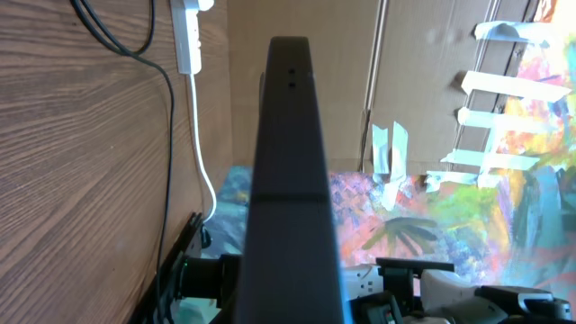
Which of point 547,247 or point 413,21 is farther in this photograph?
point 547,247

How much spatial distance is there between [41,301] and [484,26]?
3.512 ft

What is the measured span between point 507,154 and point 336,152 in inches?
22.36

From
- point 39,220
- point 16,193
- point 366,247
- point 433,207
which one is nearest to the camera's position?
point 16,193

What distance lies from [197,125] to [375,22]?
0.576 meters

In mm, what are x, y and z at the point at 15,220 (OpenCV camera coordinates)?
(-205, 44, 218)

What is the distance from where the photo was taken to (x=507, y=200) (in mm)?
1022

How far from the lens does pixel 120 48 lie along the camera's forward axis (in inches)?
12.89

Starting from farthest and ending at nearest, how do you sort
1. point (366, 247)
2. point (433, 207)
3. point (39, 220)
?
point (366, 247) > point (433, 207) > point (39, 220)

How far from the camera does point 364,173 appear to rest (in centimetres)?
99.6

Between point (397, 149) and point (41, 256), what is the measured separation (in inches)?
36.24

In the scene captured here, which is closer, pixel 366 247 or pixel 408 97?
pixel 408 97

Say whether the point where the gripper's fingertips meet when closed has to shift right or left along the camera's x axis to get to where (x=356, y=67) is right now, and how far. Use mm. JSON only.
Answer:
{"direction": "right", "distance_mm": 202}

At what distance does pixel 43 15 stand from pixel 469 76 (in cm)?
98.3

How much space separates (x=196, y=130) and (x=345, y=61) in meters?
0.505

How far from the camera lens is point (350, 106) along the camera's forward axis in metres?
0.910

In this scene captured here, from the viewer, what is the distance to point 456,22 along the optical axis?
2.663 ft

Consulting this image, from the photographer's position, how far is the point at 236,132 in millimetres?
957

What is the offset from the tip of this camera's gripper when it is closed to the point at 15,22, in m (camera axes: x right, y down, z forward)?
(-0.197, -0.136, 0.116)

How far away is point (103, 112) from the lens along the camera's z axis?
31.2 cm

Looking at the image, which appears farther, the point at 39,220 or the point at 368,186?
the point at 368,186

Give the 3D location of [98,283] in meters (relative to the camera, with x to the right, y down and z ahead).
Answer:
(-0.207, 0.132, 0.315)

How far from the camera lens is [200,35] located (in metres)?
0.605

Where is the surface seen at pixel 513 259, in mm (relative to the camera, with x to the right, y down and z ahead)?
(865, 375, 1114)

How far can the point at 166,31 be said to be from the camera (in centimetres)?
44.8

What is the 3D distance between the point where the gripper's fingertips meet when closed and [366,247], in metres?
1.103

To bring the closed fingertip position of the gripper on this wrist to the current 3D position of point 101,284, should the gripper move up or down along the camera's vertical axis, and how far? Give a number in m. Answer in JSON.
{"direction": "down", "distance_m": 0.102}
